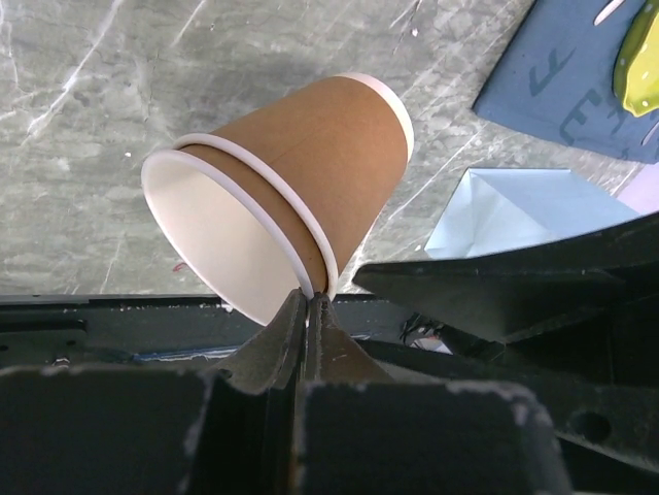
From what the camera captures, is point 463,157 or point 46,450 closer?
point 46,450

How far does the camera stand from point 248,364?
0.260ft

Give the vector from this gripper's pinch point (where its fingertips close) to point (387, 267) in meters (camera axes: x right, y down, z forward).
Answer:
(0.029, -0.011, 0.007)

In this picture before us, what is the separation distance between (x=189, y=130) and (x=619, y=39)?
42.2 centimetres

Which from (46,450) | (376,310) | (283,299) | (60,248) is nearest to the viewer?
(46,450)

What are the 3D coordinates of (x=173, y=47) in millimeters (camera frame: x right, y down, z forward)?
(-84, -109, 217)

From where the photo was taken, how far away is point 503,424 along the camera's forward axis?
3.1 cm

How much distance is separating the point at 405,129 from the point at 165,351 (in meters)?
0.30

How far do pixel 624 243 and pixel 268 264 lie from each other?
138 mm

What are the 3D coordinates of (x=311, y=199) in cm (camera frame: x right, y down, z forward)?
(-0.6, -1.7, 13.5)

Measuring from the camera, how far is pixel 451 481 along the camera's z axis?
0.03 m

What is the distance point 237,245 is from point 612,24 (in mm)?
416

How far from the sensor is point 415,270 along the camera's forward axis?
151 mm

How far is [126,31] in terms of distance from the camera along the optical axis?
20.2 centimetres

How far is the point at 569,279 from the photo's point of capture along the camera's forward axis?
0.13 metres

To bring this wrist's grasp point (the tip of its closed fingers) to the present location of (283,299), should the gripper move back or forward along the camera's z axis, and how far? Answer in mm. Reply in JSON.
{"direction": "forward", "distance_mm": 33}

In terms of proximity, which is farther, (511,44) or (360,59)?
(511,44)

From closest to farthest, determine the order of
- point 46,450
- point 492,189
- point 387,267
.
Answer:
point 46,450
point 387,267
point 492,189

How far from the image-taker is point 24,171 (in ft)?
0.72

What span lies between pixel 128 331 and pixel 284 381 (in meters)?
0.31

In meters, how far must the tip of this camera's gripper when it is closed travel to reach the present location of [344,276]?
0.29

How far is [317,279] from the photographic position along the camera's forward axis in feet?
0.45

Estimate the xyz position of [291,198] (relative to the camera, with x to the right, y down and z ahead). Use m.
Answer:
(-0.012, -0.017, 0.130)

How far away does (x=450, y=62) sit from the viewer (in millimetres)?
315

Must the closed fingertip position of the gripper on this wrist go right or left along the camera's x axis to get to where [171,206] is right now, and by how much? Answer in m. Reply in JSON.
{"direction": "left", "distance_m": 0.059}

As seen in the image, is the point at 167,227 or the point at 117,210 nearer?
the point at 167,227

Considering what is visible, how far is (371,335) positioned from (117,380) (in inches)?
21.16
